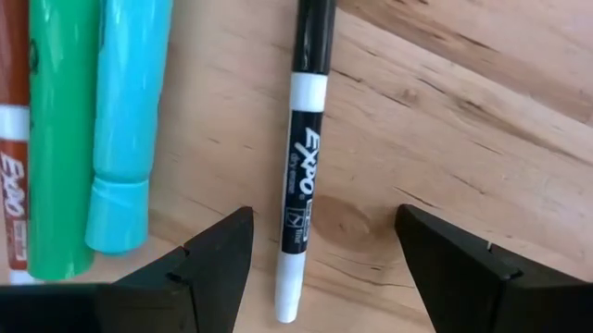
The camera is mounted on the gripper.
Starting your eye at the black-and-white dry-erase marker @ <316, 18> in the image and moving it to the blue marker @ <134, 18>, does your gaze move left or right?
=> left
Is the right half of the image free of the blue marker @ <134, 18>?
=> yes
